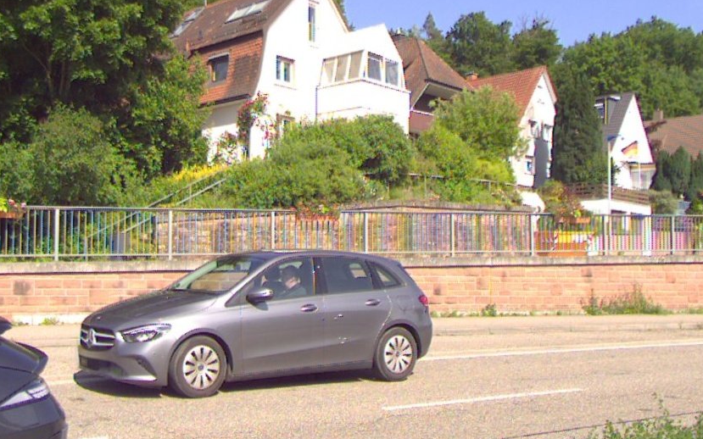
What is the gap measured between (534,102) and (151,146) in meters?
43.6

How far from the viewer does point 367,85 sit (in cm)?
3638

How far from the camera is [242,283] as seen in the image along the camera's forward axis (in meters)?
9.00

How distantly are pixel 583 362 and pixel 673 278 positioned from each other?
1229cm

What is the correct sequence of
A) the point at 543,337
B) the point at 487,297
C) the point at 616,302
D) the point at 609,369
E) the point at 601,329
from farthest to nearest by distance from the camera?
the point at 616,302, the point at 487,297, the point at 601,329, the point at 543,337, the point at 609,369

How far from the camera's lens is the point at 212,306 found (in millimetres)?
8828

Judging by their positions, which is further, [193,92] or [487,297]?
[193,92]

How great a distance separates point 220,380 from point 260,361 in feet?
1.73

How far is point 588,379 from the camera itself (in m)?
10.5

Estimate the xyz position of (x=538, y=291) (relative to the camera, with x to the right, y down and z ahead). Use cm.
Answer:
(439, 168, 2104)

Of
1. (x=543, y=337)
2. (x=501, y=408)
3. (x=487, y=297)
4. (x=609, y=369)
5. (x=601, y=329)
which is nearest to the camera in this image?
(x=501, y=408)

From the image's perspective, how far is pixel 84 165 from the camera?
958 inches

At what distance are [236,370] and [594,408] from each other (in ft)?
11.8

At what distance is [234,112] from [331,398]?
68.9 ft

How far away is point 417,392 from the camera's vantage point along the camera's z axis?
9056mm

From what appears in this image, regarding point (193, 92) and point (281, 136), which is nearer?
point (281, 136)

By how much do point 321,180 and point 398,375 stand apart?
15863 millimetres

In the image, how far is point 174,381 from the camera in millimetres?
8858

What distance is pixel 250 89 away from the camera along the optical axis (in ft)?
93.3

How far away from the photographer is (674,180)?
65897 mm

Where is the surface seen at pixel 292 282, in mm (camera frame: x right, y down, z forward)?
(-735, 728, 10047)

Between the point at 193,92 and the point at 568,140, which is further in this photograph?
the point at 568,140

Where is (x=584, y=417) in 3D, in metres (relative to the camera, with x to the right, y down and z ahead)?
(2.09, 1.75, 8.04)
